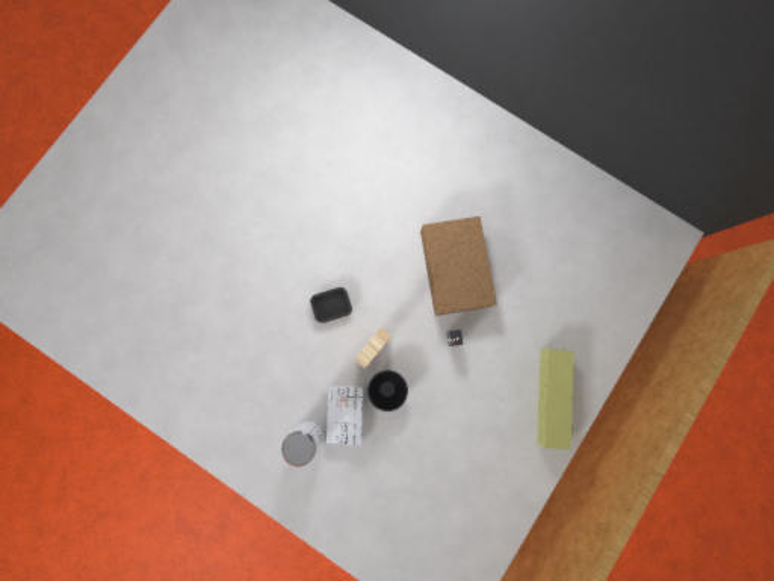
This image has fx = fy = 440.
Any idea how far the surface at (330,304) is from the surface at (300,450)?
31 cm
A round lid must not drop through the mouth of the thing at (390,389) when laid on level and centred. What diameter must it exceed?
8 cm
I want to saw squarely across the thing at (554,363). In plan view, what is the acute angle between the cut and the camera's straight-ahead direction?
85°
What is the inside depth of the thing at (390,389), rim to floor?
4 cm
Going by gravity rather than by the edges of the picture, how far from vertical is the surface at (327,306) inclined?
89°
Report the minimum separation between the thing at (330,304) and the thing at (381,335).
8 cm
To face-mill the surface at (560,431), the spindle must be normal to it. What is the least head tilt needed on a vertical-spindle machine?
0°
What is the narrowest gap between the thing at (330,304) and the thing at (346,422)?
14 cm
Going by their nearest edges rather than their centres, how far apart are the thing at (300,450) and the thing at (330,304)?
21 cm
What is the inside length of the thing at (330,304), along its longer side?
7 cm
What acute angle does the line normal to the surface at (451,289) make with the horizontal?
90°
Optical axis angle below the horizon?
82°
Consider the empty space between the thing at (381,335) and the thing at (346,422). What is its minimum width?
5 cm
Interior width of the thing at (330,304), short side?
5 cm
